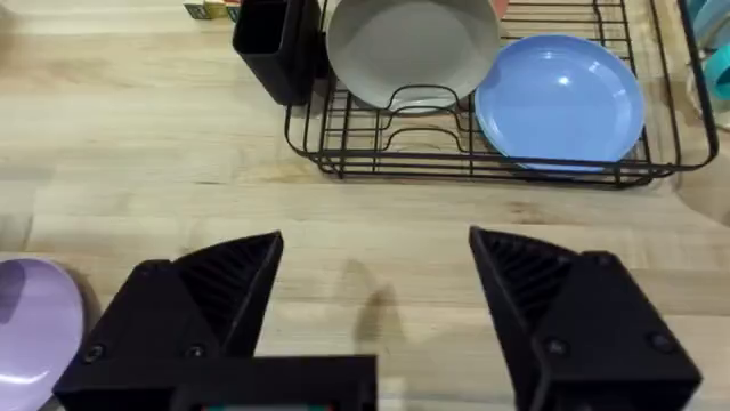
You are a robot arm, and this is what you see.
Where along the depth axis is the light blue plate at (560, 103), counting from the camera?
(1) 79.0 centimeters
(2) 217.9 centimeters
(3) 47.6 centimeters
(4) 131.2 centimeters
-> (3)
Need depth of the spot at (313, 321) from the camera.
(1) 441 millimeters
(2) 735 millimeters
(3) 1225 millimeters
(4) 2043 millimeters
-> (1)
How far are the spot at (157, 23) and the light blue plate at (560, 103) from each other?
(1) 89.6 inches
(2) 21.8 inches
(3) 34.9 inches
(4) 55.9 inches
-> (2)
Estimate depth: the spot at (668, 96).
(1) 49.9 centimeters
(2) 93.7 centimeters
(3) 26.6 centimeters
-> (1)
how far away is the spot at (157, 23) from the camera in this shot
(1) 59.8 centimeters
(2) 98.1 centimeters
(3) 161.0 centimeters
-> (1)
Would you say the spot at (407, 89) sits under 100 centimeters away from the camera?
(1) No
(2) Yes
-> (2)
